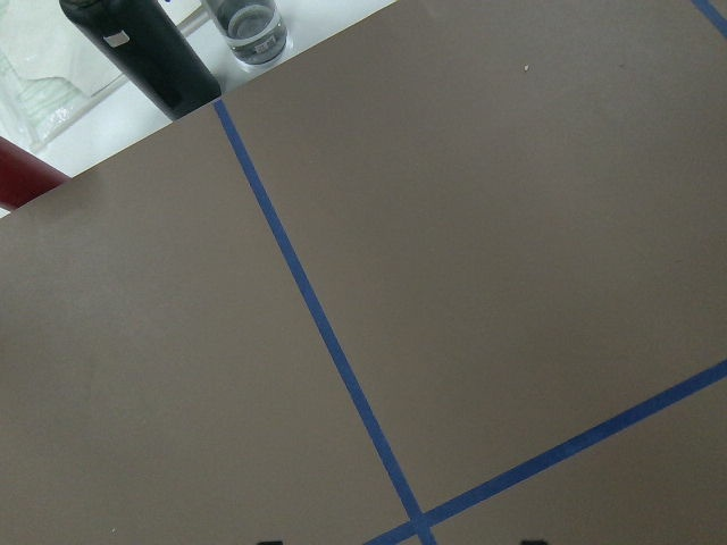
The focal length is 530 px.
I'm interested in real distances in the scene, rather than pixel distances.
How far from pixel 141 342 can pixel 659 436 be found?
40.5 centimetres

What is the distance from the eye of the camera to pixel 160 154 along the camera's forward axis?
488 millimetres

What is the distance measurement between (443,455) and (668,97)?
0.333m

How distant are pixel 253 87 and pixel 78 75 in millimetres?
302

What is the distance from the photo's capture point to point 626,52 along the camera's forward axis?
436mm

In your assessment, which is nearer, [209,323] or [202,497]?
[202,497]

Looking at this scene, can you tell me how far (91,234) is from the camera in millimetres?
481

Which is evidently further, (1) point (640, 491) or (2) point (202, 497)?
(2) point (202, 497)

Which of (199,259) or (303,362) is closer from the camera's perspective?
(303,362)

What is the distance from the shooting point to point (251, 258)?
449mm

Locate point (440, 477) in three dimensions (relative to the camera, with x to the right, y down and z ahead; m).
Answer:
(0.055, 0.147, 0.384)

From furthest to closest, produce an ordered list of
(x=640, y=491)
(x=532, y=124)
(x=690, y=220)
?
(x=532, y=124)
(x=690, y=220)
(x=640, y=491)

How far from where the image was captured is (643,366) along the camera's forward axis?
1.238 feet

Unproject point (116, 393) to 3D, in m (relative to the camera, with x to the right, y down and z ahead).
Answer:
(-0.207, 0.099, 0.441)

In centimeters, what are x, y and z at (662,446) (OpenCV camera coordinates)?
(20.6, 11.8, 36.2)

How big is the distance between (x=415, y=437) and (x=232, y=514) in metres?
0.152

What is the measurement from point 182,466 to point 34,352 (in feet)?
0.570

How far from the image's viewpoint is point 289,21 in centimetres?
59.5

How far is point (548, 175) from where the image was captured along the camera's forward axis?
1.387 feet

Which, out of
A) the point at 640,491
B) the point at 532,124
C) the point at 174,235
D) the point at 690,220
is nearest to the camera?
the point at 640,491

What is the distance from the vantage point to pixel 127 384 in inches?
17.38

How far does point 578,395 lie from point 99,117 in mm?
596

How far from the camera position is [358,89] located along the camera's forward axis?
0.470m
